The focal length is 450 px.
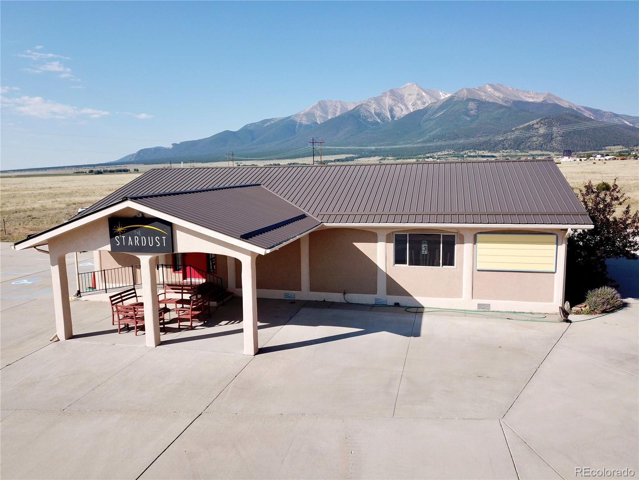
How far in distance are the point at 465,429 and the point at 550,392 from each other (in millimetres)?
2283

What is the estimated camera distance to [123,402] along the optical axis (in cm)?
837

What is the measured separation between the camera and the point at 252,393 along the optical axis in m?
8.59

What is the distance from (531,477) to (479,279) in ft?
25.4

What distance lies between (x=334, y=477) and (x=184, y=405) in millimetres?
3345

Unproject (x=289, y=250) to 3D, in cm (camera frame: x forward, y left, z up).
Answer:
(1467, 97, -33)

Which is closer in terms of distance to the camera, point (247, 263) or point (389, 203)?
point (247, 263)

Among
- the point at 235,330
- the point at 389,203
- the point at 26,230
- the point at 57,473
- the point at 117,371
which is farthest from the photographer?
the point at 26,230

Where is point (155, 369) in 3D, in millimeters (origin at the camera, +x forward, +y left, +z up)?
(9719, 3514, -2771)

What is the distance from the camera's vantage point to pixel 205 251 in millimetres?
10227

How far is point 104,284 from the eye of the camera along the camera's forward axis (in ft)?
53.7

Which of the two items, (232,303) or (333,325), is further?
(232,303)

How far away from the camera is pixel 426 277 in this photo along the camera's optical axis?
13.7 m

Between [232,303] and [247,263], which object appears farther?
[232,303]

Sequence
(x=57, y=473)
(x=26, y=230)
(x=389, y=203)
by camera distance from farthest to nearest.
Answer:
(x=26, y=230) → (x=389, y=203) → (x=57, y=473)

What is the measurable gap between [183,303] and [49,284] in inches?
326

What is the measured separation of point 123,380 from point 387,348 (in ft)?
18.9

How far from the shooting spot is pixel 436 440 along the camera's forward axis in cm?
695

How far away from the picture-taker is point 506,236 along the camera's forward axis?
510 inches

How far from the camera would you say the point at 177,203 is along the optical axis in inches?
440

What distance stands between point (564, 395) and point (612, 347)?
327cm

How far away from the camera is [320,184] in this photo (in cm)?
1641

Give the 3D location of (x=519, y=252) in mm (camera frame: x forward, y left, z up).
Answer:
(12930, -5685, -358)
